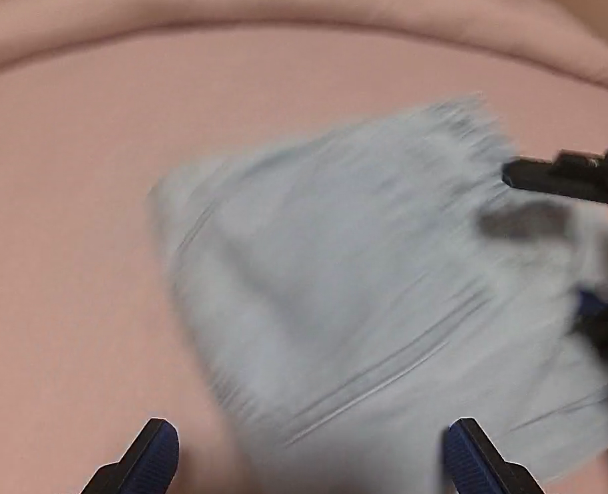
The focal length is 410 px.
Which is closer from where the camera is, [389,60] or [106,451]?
[106,451]

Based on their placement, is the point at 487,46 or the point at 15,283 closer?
the point at 15,283

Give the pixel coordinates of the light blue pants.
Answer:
[371, 310]

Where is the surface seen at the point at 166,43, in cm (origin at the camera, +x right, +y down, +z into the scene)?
(-15.7, -24.0, 41.9)

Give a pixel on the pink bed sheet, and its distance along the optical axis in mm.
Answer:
(4, 283), 176 mm

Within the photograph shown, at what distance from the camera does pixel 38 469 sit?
0.12 m

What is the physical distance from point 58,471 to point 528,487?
0.16m

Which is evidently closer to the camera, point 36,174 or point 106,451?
point 106,451

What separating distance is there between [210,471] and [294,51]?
0.41m

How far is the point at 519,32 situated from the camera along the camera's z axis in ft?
1.66

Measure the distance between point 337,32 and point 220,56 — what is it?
0.17 m

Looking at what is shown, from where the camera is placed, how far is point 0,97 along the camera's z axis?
0.33 metres

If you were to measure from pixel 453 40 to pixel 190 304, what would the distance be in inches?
20.92

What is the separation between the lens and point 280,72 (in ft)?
1.21

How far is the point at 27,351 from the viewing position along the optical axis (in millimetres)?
153

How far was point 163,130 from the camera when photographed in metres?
0.28

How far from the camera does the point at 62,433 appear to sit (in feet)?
0.43

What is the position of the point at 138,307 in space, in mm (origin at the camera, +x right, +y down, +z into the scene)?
(-76, 26, 177)

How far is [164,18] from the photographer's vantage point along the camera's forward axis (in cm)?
43.6
